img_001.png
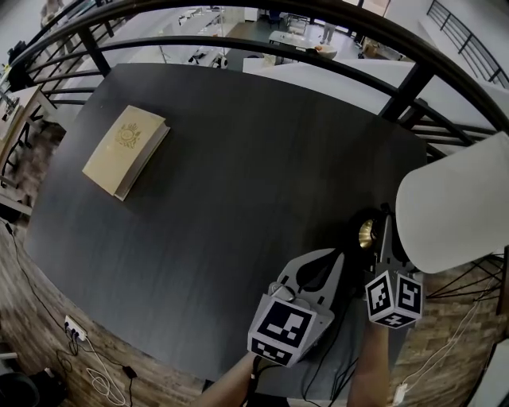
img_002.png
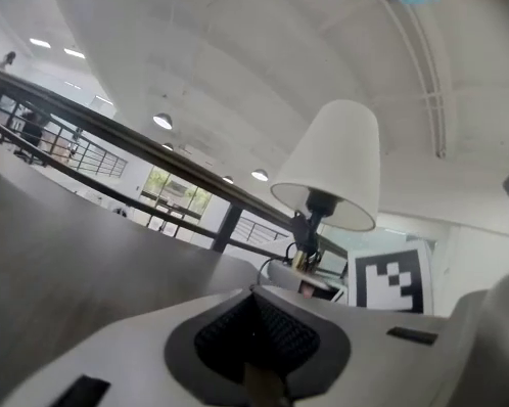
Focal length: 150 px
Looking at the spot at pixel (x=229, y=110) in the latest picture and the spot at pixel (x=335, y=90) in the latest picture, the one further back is the spot at pixel (x=229, y=110) in the latest picture.
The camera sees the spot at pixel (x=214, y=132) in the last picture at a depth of 4.83 metres.
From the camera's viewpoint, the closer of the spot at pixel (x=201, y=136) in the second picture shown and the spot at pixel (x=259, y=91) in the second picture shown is the spot at pixel (x=259, y=91) in the second picture shown.
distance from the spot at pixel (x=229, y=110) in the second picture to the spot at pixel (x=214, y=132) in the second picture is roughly 1.20 metres
